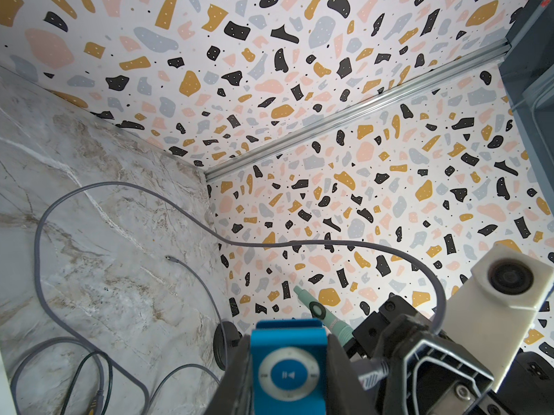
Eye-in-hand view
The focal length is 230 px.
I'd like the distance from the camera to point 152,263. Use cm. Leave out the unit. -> 50.2
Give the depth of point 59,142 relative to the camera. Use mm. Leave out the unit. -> 410
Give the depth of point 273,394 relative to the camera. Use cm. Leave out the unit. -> 6.3
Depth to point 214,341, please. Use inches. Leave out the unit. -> 23.6
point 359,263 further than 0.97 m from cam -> no
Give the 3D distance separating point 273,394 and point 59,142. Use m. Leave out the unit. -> 0.524
